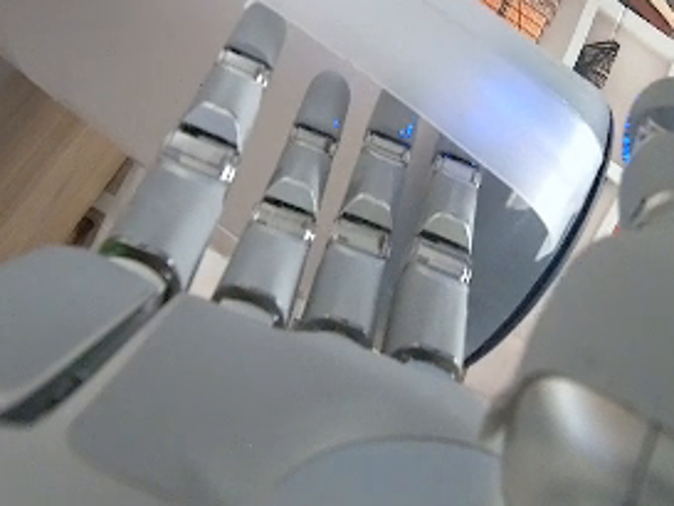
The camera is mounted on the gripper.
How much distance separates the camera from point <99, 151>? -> 19.6 inches.
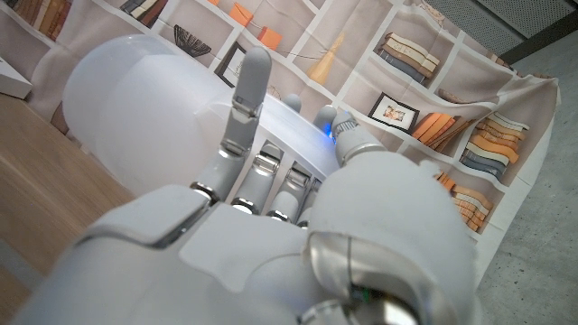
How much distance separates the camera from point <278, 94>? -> 20.7 inches.
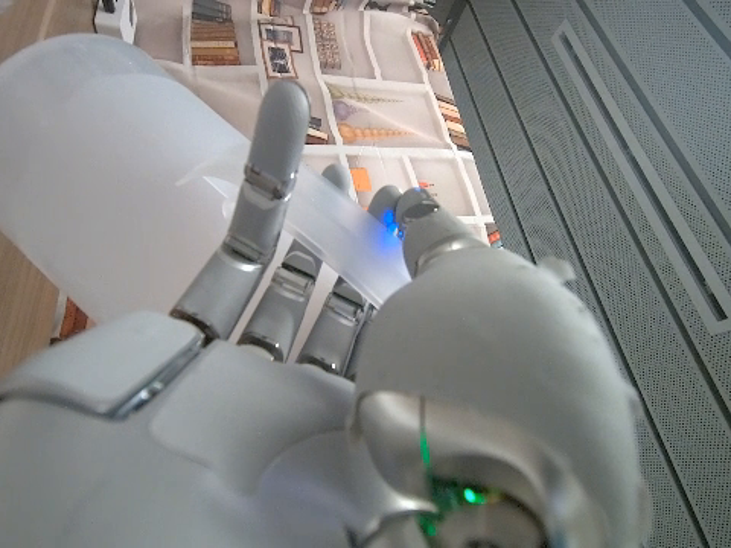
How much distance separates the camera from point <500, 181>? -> 71.5 inches.
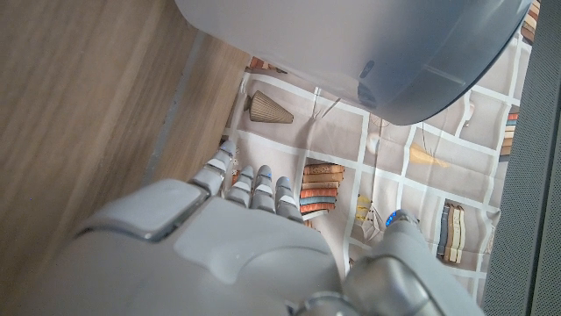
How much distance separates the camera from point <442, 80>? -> 6.2 inches.
